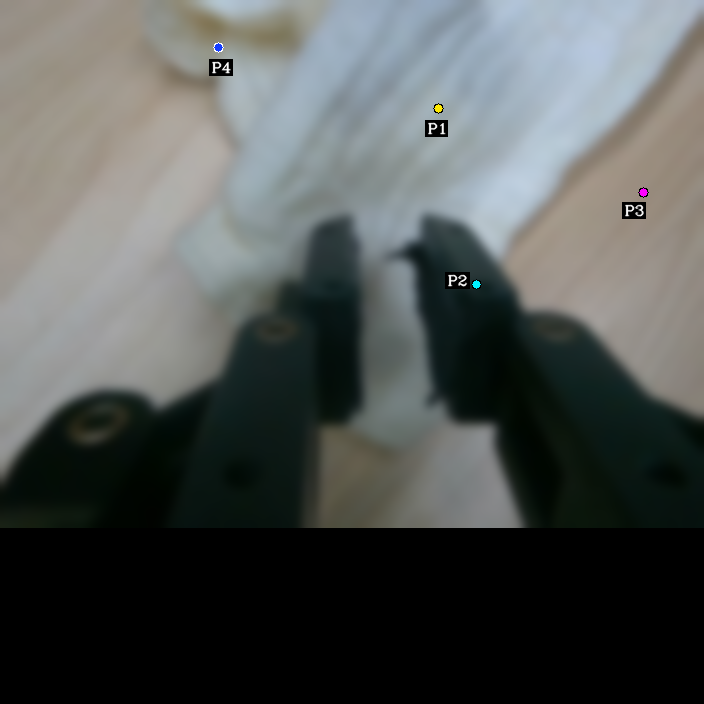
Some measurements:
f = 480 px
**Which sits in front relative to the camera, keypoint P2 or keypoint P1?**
keypoint P2

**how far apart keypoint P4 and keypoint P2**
around 10.5 centimeters

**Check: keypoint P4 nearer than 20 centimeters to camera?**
yes

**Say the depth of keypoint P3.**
around 14.5 centimeters

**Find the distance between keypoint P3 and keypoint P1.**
around 7.4 centimeters

